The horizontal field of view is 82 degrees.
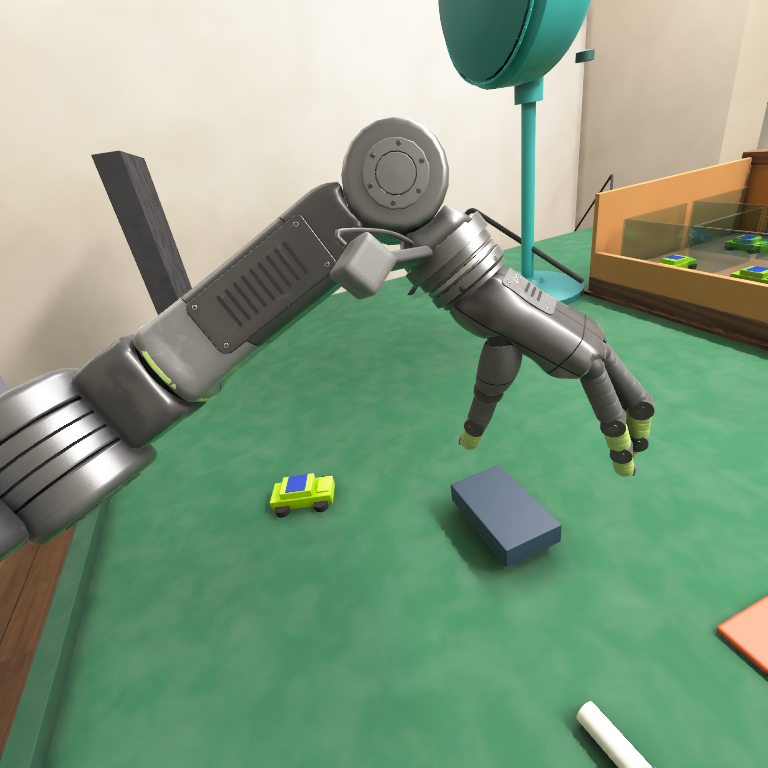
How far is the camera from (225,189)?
2.171 meters

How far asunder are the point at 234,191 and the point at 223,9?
2.358ft

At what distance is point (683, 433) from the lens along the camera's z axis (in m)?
0.700

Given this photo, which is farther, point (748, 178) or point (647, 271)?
point (748, 178)

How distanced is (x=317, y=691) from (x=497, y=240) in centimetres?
281.7

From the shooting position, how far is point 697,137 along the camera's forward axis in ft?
7.033

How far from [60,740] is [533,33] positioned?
52.63 inches

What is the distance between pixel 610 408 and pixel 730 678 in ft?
1.064

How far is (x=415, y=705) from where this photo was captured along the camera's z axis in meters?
0.423

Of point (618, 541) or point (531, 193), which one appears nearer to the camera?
point (618, 541)

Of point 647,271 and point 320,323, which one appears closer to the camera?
point 647,271

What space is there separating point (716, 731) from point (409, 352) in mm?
856

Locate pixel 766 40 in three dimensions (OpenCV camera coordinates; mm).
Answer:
(1656, -1487, 1912)

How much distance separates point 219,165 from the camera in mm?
2121

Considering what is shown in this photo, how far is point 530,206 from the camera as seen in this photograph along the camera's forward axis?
1223 mm

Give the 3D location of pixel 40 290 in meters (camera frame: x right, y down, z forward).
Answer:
(-1.601, -0.436, 2.059)

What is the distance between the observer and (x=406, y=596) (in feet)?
1.721

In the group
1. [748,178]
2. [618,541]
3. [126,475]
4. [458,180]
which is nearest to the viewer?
[126,475]

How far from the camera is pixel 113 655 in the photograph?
1.688 feet

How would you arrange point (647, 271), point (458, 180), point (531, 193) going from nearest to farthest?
point (647, 271), point (531, 193), point (458, 180)

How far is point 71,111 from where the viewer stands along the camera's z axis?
6.069 feet

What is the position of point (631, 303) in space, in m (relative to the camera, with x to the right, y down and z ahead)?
(0.643, -0.209, 1.147)

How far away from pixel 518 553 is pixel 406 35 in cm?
255.4
